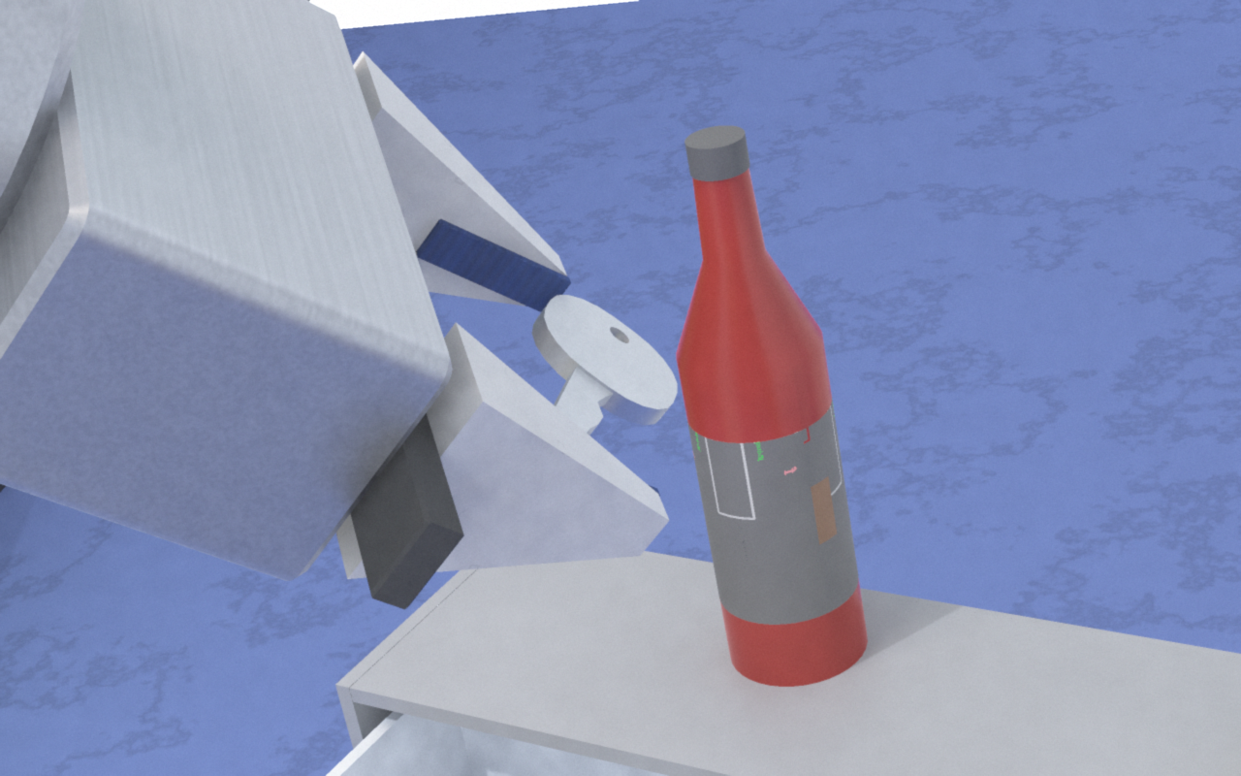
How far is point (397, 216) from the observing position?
311 millimetres

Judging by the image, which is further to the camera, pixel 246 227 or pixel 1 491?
pixel 1 491

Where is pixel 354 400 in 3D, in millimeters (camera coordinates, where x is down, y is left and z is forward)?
(2, 33, 284)

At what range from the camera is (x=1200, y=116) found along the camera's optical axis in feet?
10.78

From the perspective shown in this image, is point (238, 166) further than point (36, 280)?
Yes

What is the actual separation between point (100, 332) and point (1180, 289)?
2650mm

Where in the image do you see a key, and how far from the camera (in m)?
[601, 365], 0.363 m

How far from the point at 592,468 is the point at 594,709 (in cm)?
92.6

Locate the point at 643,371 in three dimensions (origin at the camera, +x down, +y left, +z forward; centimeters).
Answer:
(-0.3, -0.4, 37.1)

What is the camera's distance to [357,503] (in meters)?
0.30

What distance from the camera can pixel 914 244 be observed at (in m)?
3.06

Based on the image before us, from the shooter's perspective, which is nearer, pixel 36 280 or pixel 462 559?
pixel 36 280

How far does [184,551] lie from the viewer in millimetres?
2651

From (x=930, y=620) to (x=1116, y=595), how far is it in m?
1.04

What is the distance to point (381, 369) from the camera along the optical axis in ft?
0.93

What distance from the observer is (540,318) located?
36.6cm

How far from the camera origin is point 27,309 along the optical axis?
26.4cm

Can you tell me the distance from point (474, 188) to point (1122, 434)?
2.23 metres
